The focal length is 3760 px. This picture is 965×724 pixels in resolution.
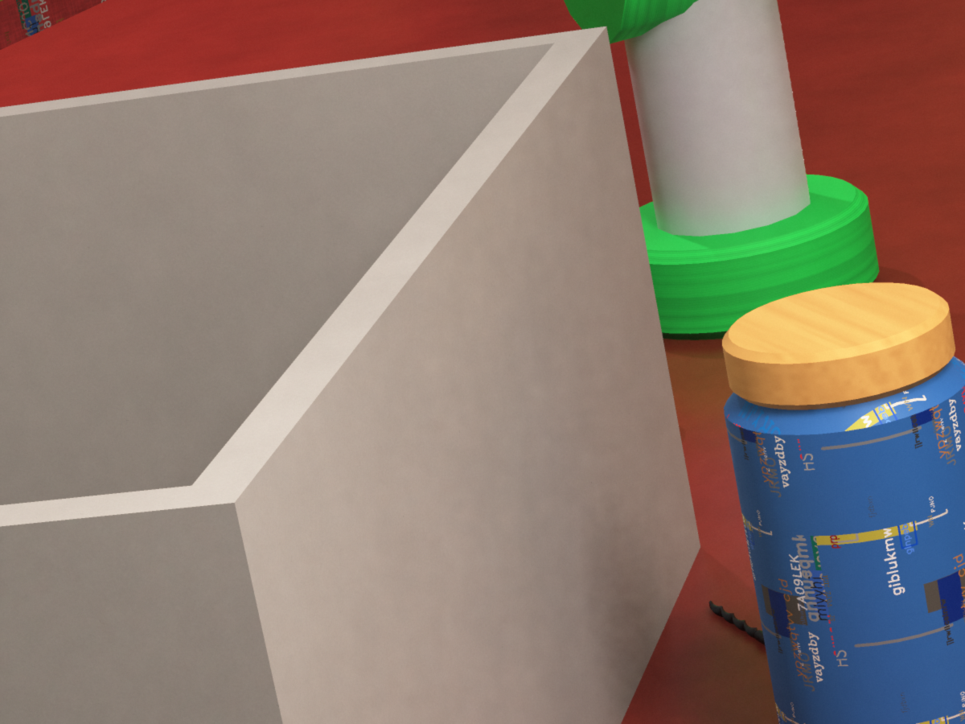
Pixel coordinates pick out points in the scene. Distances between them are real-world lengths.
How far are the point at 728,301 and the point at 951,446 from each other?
17.20 inches

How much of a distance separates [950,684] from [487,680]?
0.120 meters

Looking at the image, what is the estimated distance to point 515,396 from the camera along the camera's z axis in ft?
3.246

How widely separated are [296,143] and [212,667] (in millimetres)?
397

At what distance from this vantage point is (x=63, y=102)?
1.178 meters

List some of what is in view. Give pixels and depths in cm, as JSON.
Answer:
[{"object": "jar", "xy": [854, 500], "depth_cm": 94.1}]

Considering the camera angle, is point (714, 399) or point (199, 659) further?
point (714, 399)

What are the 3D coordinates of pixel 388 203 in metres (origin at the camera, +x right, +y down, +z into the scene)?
(-0.029, -0.049, 1.156)

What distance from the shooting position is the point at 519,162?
1019 mm

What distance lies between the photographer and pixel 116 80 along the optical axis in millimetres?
2046

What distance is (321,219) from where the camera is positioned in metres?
1.163

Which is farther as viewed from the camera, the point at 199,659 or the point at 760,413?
the point at 760,413

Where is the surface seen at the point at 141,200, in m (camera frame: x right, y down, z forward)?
(-0.107, -0.050, 1.174)

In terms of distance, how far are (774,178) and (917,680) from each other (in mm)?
463

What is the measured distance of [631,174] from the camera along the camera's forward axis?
1147 millimetres

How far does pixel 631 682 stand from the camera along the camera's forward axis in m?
1.079

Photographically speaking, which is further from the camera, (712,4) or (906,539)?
(712,4)

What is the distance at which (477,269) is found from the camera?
0.966 metres
